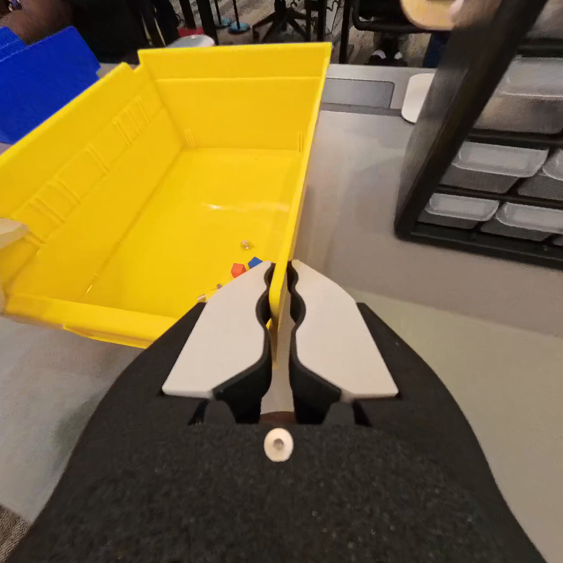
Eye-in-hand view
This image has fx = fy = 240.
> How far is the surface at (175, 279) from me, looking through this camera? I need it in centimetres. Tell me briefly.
I'd say 22.8 cm.
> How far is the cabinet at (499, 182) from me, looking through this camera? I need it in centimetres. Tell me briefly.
I'd say 19.0 cm.
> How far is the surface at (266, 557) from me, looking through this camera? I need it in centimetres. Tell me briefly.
I'd say 3.6 cm.
